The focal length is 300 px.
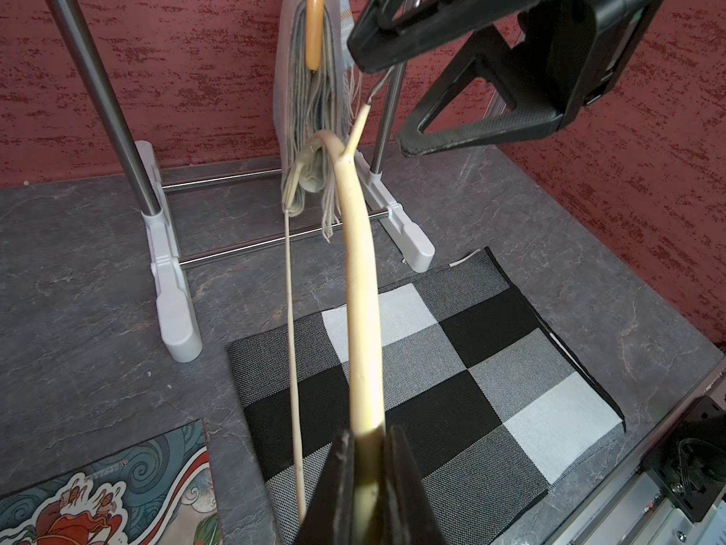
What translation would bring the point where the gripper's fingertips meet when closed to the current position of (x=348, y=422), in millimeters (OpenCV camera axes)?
(-19, 115, 265)

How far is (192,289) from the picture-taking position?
0.43 m

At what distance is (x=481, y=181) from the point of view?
73.6cm

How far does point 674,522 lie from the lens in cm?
36.3

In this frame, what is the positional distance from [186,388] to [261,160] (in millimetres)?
439

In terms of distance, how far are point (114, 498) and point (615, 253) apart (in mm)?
971

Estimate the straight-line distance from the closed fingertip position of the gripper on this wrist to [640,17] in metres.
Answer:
0.16

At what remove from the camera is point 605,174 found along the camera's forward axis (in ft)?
2.29

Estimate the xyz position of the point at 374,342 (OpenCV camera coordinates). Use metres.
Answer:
(0.004, 0.022, 0.103)

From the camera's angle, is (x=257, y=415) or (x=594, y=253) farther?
(x=594, y=253)

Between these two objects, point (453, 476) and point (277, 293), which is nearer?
point (453, 476)

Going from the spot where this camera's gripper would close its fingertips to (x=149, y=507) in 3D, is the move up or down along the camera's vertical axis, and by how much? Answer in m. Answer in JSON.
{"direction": "down", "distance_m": 0.155}

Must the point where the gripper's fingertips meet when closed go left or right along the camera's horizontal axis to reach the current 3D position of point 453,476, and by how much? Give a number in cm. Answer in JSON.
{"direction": "right", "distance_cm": 10.2}

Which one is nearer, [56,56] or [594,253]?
[56,56]

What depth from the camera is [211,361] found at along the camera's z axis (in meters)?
0.38

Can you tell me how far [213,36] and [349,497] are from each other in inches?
24.46

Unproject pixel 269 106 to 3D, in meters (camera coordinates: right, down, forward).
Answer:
(-0.184, -0.306, 0.601)

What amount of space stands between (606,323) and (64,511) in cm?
75.3

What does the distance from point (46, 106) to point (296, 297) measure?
1.490 ft

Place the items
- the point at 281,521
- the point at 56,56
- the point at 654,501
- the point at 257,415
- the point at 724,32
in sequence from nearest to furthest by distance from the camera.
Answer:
the point at 281,521 < the point at 257,415 < the point at 654,501 < the point at 56,56 < the point at 724,32

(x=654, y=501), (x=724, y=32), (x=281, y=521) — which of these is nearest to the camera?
(x=281, y=521)

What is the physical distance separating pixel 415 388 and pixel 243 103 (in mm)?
557

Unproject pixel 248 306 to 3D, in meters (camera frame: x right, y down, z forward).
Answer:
(-0.160, 0.044, 0.433)

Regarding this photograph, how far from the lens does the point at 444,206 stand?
651mm

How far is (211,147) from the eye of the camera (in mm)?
607

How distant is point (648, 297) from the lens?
598 millimetres

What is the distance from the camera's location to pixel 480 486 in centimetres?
35.1
